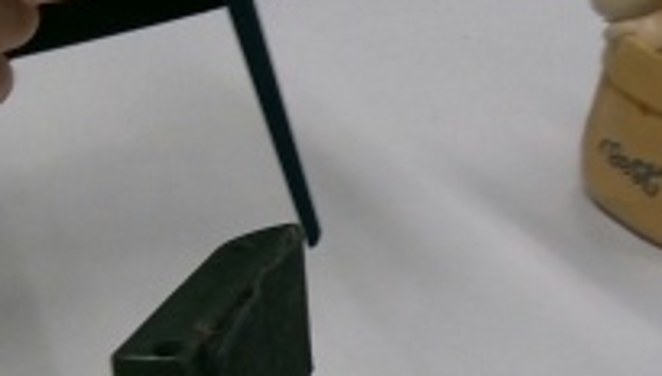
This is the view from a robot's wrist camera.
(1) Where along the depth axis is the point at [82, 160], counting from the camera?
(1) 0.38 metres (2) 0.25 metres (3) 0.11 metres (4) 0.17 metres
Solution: (1) 0.38 metres
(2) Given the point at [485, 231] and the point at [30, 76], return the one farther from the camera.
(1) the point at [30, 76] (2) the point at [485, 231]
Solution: (1) the point at [30, 76]
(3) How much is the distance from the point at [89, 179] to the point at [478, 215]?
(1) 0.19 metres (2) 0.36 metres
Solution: (1) 0.19 metres
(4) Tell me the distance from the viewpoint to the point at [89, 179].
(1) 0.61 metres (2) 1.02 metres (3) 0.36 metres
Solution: (3) 0.36 metres
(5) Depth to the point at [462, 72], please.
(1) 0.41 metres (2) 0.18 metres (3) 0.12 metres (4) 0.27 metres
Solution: (1) 0.41 metres
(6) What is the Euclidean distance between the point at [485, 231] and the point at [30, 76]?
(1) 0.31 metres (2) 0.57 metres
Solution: (1) 0.31 metres
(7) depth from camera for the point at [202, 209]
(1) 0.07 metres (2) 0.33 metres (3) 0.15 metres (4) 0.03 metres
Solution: (2) 0.33 metres
